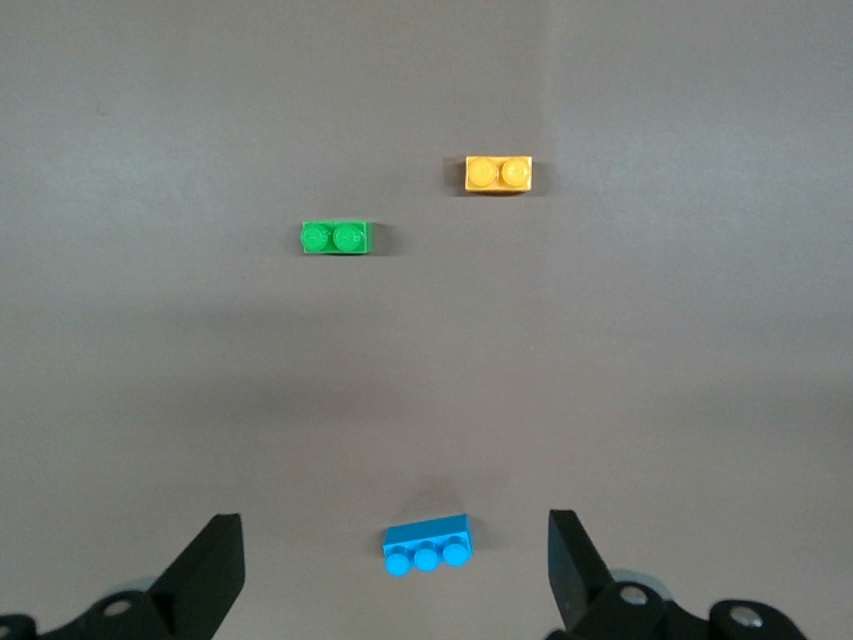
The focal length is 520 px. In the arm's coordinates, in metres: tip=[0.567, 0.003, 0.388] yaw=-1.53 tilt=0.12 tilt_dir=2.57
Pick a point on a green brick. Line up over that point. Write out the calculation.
Green brick: pixel (324, 236)
Going straight down, the gripper lands at: (445, 316)
Offset right in the image ≈ -0.112 m
Offset up in the image ≈ 0.087 m
Image right, in the arm's axes = (cos(yaw), sin(yaw)) = (cos(-1.53), sin(-1.53)) = (0.041, -0.999)
Image up, in the arm's axes = (-sin(yaw), cos(yaw)) = (0.999, 0.041)
Move = offset right × image right + offset up × image up = -0.112 × (0.041, -0.999) + 0.087 × (0.999, 0.041) = (0.082, 0.115) m
Goal = tip + move = (0.567, 0.003) + (0.082, 0.115) = (0.649, 0.118) m
Distance to move = √(0.082² + 0.115²) = 0.141 m
Lined up before moving (within 0.02 m)? 0.141 ≥ 0.02, so no
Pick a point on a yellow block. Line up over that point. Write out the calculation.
Yellow block: pixel (489, 174)
Going straight down, the gripper lands at: (445, 316)
Offset right in the image ≈ 0.046 m
Offset up in the image ≈ 0.141 m
Image right, in the arm's axes = (cos(yaw), sin(yaw)) = (cos(-1.53), sin(-1.53)) = (0.041, -0.999)
Image up, in the arm's axes = (-sin(yaw), cos(yaw)) = (0.999, 0.041)
Move = offset right × image right + offset up × image up = 0.046 × (0.041, -0.999) + 0.141 × (0.999, 0.041) = (0.143, -0.040) m
Goal = tip + move = (0.567, 0.003) + (0.143, -0.040) = (0.710, -0.037) m
Distance to move = √(0.143² + (-0.040)²) = 0.148 m
Lined up before moving (within 0.02 m)? 0.148 ≥ 0.02, so no
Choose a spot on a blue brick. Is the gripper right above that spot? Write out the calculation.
Blue brick: pixel (428, 543)
Going straight down, the gripper lands at: (445, 316)
Offset right in the image ≈ -0.021 m
Offset up in the image ≈ -0.239 m
Image right, in the arm's axes = (cos(yaw), sin(yaw)) = (cos(-1.53), sin(-1.53)) = (0.041, -0.999)
Image up, in the arm's axes = (-sin(yaw), cos(yaw)) = (0.999, 0.041)
Move = offset right × image right + offset up × image up = -0.021 × (0.041, -0.999) + (-0.239) × (0.999, 0.041) = (-0.240, 0.011) m
Goal = tip + move = (0.567, 0.003) + (-0.240, 0.011) = (0.327, 0.014) m
Distance to move = √((-0.240)² + 0.011²) = 0.240 m
Lined up (within 0.02 m)? 0.240 ≥ 0.02, so no
